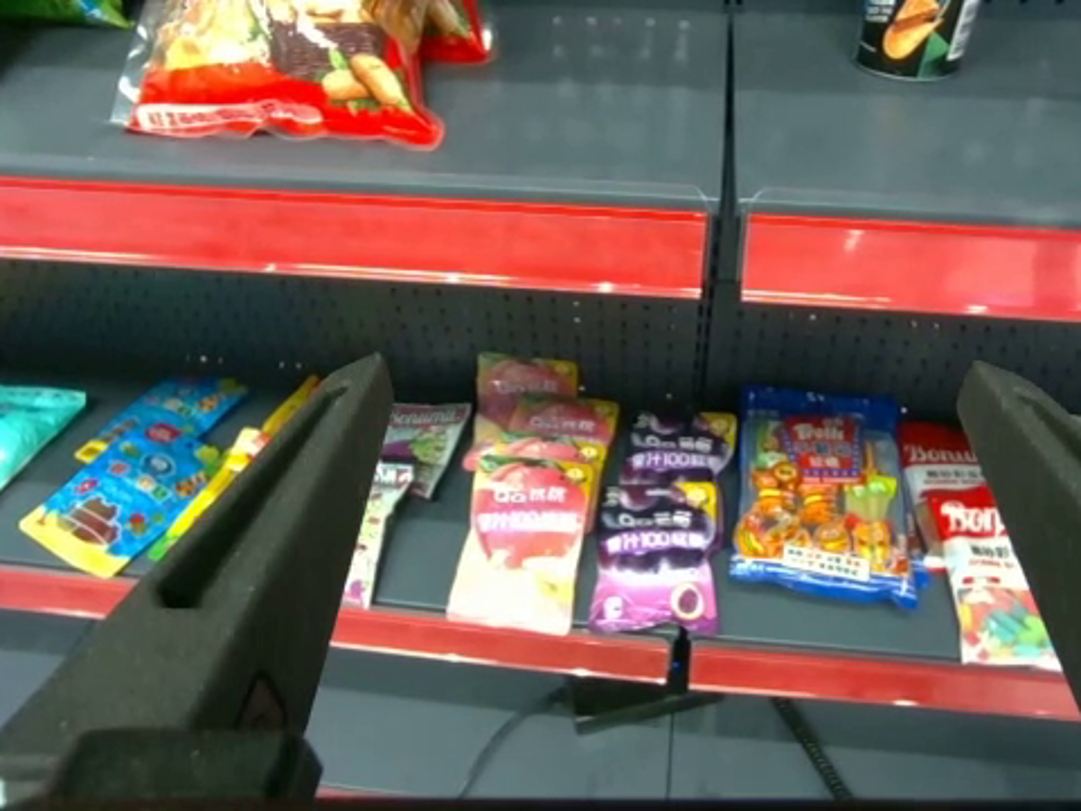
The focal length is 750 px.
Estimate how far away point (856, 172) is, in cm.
36.3
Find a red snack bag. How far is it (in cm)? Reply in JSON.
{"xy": [298, 68], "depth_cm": 39.2}
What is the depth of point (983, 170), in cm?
36.4
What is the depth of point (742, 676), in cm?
62.8
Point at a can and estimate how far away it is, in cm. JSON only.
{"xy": [904, 55], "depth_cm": 44.6}
